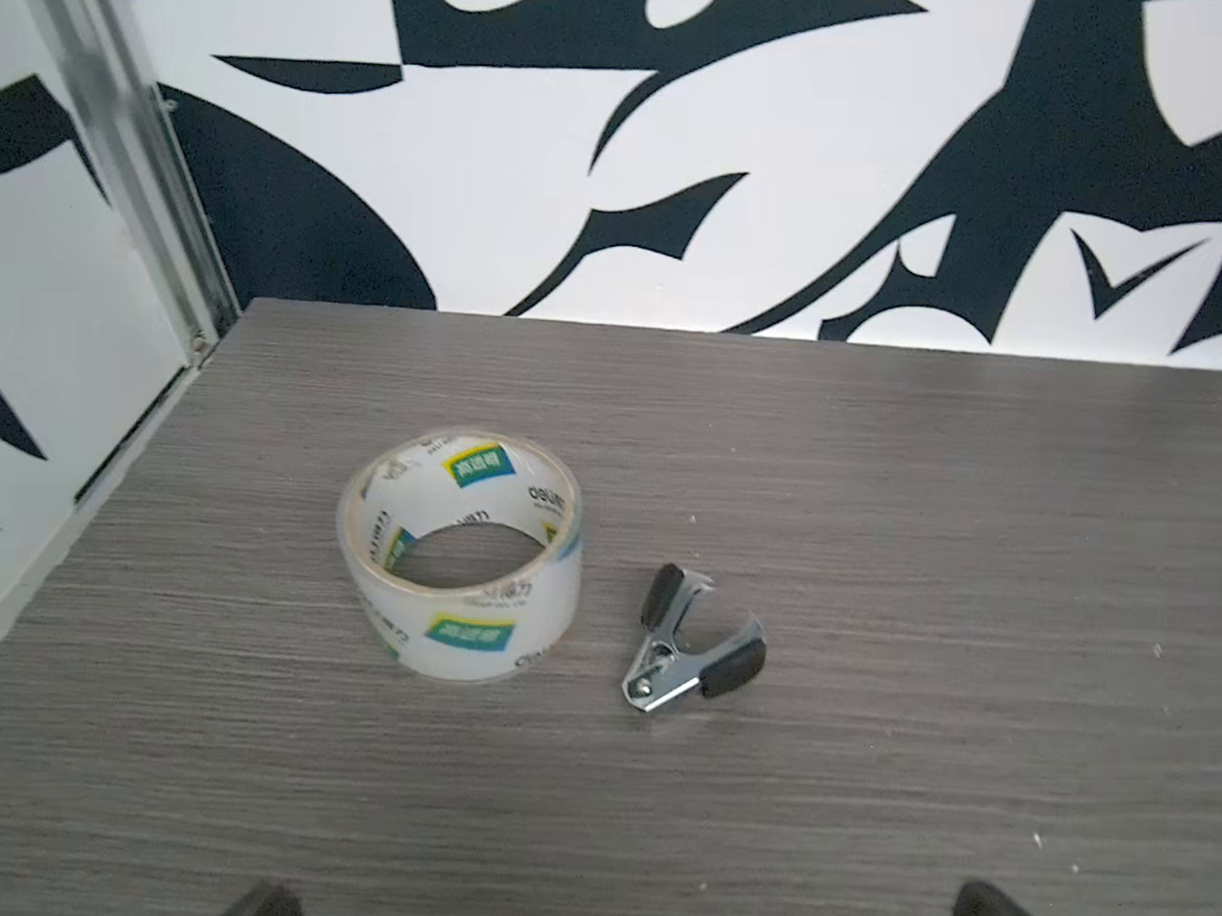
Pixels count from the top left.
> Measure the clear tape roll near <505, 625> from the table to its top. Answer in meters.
It stands 0.050 meters high.
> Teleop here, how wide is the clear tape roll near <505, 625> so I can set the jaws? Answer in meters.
Looks like 0.083 meters.
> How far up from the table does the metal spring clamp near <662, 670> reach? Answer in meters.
It stands 0.027 meters high.
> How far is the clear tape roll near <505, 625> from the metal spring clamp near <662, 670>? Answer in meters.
approx 0.061 meters
